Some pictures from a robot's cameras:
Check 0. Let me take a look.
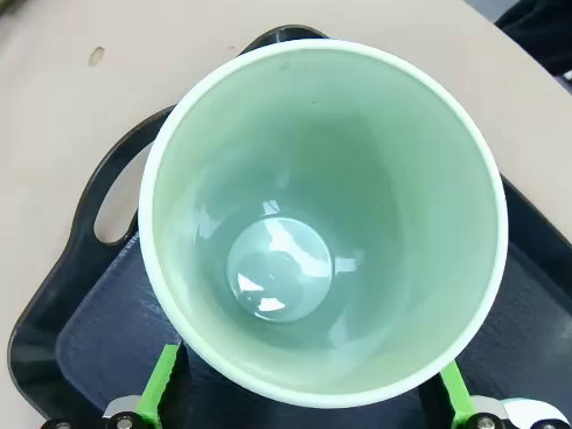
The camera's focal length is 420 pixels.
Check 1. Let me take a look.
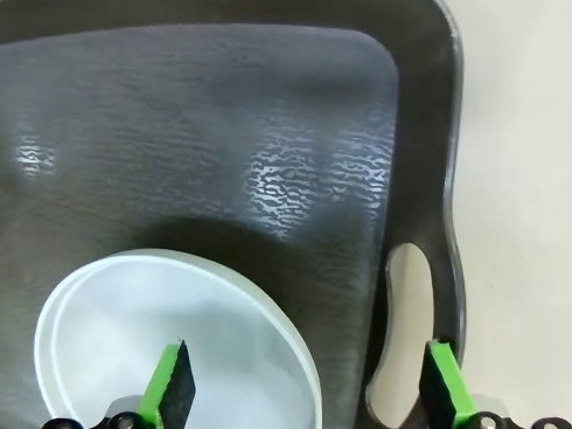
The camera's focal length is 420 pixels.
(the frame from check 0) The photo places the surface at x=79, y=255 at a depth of 22.0 cm.
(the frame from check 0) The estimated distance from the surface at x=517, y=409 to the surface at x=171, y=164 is 21.3 cm.
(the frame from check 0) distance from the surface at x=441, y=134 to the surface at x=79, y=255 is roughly 19.9 cm
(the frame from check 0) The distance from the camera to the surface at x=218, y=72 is 9.6 cm.
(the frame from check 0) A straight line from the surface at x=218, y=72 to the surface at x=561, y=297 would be 29.3 cm long.
